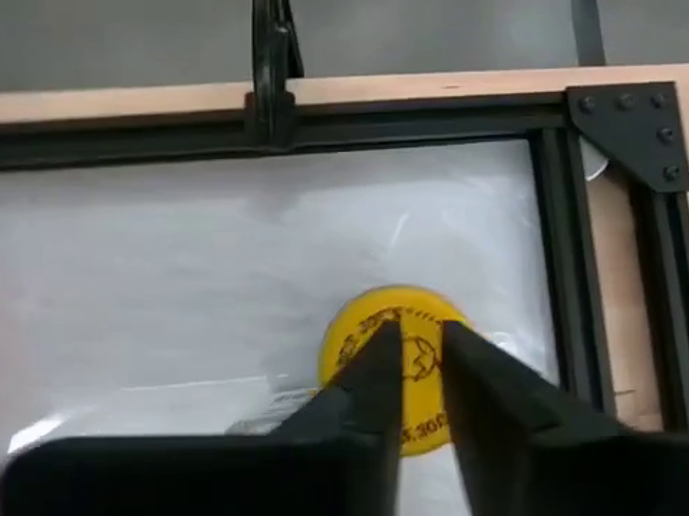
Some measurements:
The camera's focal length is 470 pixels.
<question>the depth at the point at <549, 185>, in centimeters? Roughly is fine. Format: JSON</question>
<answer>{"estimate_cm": 24}</answer>
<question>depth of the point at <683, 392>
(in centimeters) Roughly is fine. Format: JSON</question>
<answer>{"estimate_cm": 22}</answer>
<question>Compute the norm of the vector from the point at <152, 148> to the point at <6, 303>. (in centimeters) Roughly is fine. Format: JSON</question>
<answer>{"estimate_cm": 11}</answer>
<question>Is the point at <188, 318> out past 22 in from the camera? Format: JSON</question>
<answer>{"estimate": false}</answer>
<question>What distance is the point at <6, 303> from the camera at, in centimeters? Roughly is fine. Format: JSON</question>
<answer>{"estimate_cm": 25}</answer>
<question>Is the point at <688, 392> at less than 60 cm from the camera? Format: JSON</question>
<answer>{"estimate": true}</answer>
